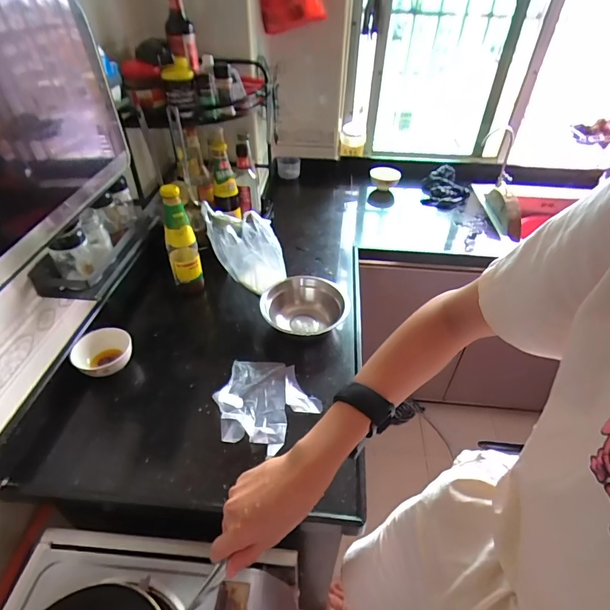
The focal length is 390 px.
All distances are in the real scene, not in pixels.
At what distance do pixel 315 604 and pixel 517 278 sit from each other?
1.220m

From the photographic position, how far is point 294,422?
2.411 ft

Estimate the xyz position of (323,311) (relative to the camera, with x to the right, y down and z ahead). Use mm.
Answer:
(44, 15, 904)

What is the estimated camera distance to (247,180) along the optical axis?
1168 millimetres

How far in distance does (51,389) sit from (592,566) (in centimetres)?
84.3

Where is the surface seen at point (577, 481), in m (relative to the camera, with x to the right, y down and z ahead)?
(0.159, 0.103, 0.227)

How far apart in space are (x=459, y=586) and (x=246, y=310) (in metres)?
0.778

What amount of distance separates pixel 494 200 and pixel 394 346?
122.3 cm

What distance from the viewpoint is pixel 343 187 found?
164.7cm

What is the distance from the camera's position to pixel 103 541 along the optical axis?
0.617 metres

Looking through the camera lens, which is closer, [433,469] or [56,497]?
[56,497]

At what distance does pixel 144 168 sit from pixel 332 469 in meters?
1.019

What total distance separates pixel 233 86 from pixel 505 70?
1.121m

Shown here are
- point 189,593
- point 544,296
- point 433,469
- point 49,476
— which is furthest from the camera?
point 433,469

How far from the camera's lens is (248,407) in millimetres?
734

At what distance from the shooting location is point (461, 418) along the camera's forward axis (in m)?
1.476

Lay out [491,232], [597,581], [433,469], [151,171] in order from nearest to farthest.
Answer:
[597,581], [151,171], [491,232], [433,469]

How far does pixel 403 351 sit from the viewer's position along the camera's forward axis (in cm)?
40.9

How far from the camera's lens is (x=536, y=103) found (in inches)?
59.28

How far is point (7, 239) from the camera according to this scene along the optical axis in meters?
1.673

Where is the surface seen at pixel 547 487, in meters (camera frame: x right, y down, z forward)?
(0.156, 0.118, 0.250)

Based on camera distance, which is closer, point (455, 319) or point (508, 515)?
point (508, 515)

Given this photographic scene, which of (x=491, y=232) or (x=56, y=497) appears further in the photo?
(x=491, y=232)
